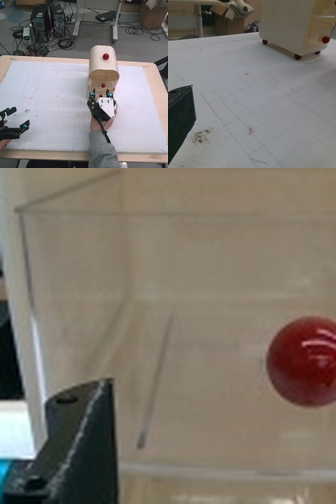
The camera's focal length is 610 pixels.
Tell me: the spot at (32, 312) or the spot at (105, 191), which is nearer the camera? -> The spot at (32, 312).
Pick the nearer of the spot at (15, 217) and the spot at (21, 435). -> The spot at (15, 217).
Can you tell if the spot at (29, 278) is more than 20 centimetres away from the camera? True or false? -> False.
Depth reading at the spot at (57, 289), in centimetres? -> 13.2 centimetres.
At what distance from the camera does the spot at (23, 239) appear, in centimetres? -> 12.8 centimetres.
